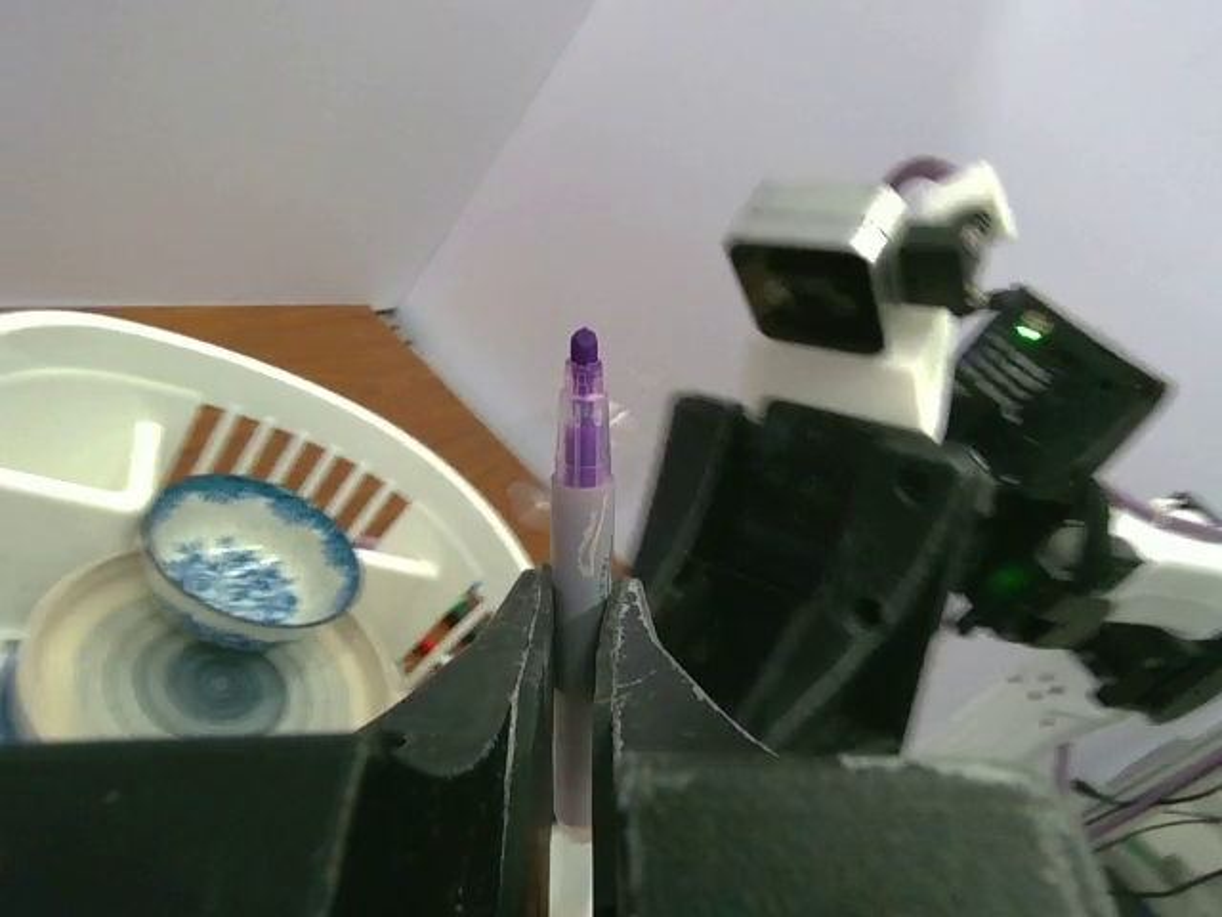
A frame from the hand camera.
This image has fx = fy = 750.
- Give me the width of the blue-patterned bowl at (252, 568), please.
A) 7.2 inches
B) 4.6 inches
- B)
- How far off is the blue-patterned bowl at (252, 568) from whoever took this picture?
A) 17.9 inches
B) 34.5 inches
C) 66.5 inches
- A)
